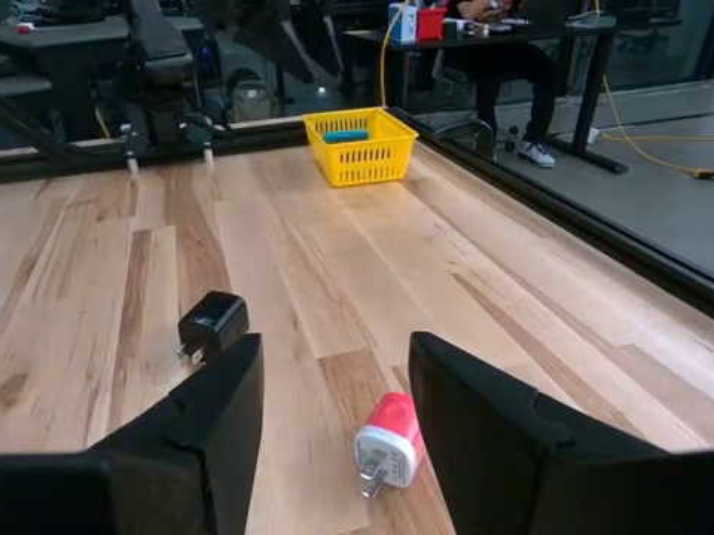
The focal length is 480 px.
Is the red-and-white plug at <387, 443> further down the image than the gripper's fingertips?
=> Yes.
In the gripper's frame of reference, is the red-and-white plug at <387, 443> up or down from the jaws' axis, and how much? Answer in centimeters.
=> For the arm to point straight at the red-and-white plug at <387, 443>, its up/down shift in the end effector's frame is 9.7 cm down.
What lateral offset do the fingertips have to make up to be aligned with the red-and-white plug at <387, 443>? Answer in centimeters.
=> Roughly 3.1 cm to the right for the red-and-white plug at <387, 443>.
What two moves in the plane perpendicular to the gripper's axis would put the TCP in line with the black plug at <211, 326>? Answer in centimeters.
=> Aligning the claw with the black plug at <211, 326> in the end effector's frame takes 6.6 cm to the left and 8.7 cm down.
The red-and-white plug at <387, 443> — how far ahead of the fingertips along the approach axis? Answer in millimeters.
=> 82 mm from the fingertips.
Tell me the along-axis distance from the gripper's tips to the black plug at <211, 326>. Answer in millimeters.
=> Around 180 mm to go.
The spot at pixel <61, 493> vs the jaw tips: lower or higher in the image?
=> In the image, the spot at pixel <61, 493> appears lower than the jaw tips.
